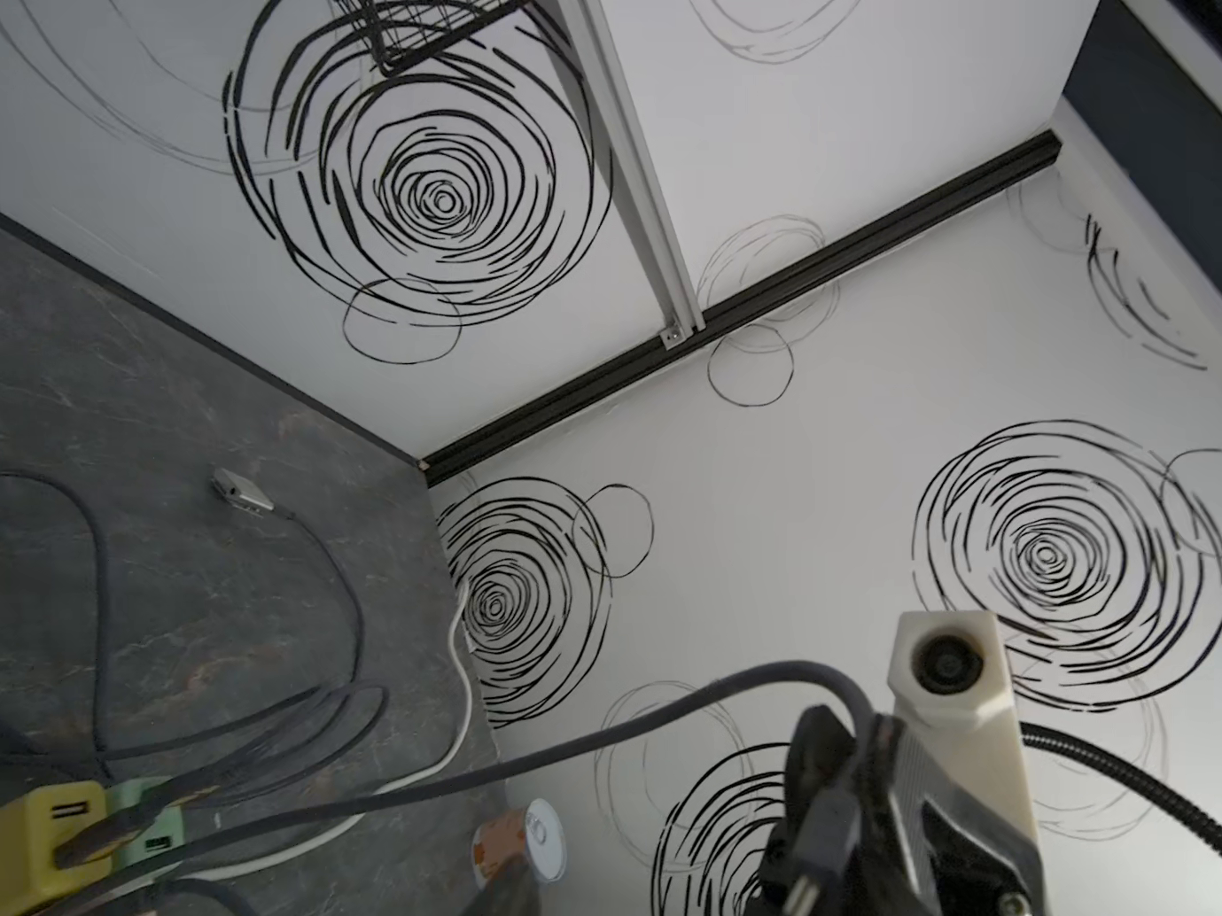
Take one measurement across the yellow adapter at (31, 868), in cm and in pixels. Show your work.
Real size ≈ 4.2 cm
Edges: (1, 807), (48, 902)
Size in pixels = √((48 - 1)² + (902 - 807)²) = 106 px
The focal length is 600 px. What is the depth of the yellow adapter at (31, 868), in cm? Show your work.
Distance from the camera = focal length · real size / size in pixels = 600 · 4.2 / 106 = 23.8 cm
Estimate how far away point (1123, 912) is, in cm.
58.4
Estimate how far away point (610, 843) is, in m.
0.702
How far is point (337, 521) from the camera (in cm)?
59.8
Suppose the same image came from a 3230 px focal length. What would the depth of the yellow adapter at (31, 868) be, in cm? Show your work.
Distance from the camera = focal length · real size / size in pixels = 3230 · 4.2 / 106 = 128.0 cm
